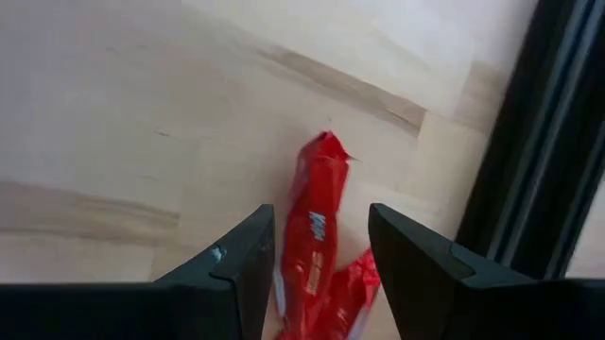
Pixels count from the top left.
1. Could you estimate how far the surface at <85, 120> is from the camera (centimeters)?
I'd say 10.8 cm.
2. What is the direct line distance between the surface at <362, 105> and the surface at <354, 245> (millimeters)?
The distance is about 69 mm.
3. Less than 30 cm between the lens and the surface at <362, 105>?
yes
